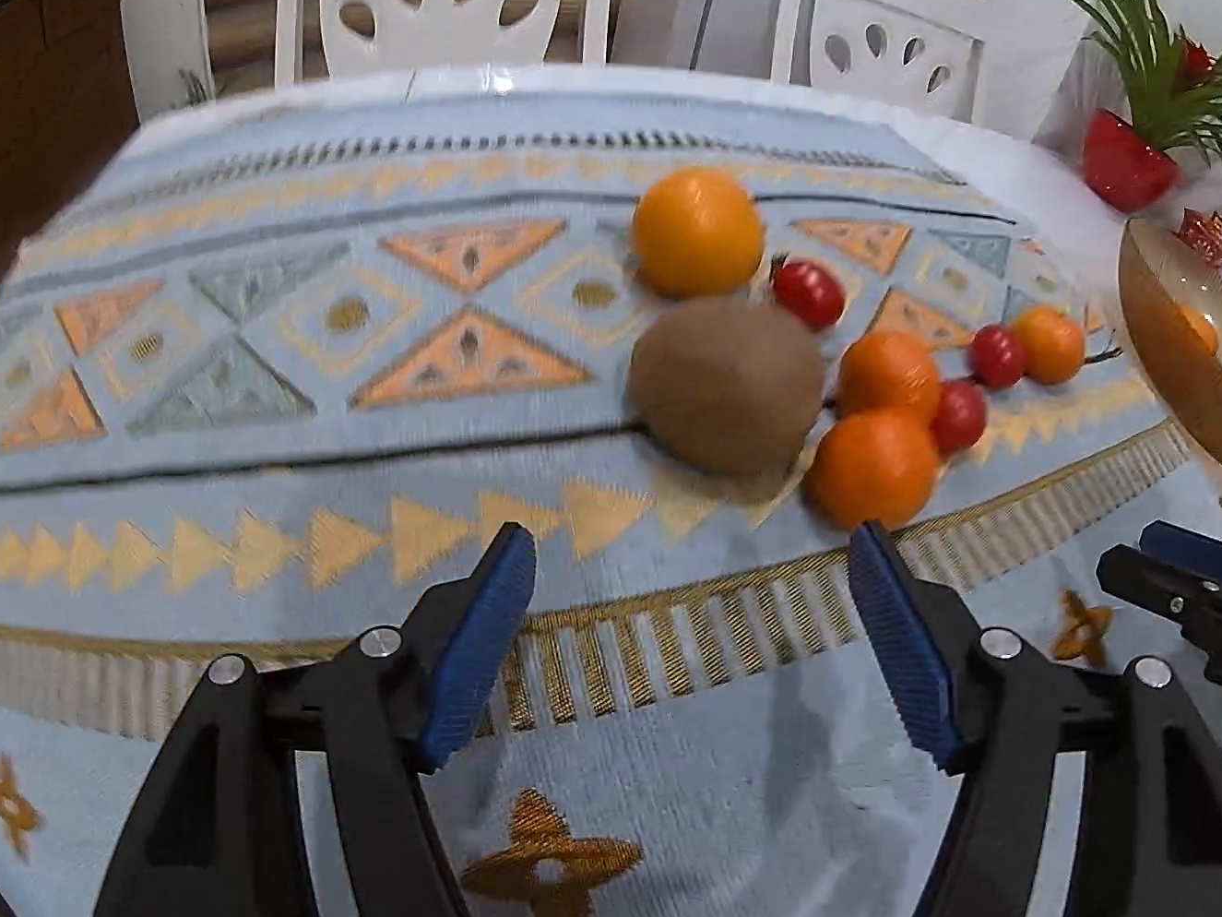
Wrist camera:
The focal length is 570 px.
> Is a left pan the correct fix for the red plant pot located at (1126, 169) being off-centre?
no
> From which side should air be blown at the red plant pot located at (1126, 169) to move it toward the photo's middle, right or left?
right
